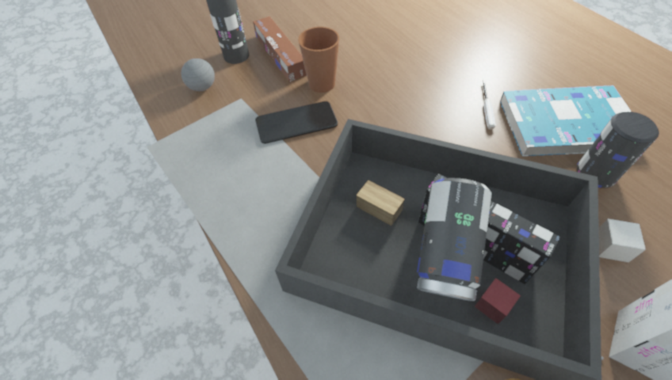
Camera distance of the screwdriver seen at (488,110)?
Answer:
Approximately 77.5 centimetres
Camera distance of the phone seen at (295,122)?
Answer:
Approximately 77.9 centimetres
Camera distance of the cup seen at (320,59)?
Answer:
Approximately 76.2 centimetres
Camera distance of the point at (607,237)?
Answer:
Approximately 58.6 centimetres
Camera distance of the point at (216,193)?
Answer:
Approximately 69.5 centimetres
